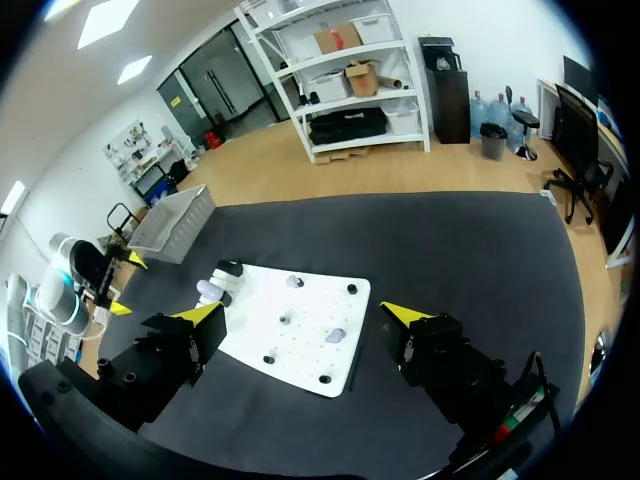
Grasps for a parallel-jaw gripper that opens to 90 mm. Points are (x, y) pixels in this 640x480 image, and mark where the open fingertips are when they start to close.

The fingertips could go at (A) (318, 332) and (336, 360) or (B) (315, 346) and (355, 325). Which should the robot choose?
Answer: B

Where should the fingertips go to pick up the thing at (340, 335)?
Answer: [[329, 328], [346, 349]]

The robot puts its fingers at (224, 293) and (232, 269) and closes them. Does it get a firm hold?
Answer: No

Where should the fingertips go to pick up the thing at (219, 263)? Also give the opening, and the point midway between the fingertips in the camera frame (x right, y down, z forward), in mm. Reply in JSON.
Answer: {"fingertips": [[224, 283], [235, 257]], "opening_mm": 59, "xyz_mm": [-146, 70, 376]}

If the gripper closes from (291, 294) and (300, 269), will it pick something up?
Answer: Yes

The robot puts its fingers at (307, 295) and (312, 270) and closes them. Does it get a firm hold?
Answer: No

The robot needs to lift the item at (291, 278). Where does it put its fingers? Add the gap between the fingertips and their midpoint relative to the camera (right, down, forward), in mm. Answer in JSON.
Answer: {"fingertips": [[292, 291], [299, 272]], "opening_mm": 32, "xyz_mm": [-18, 73, 310]}

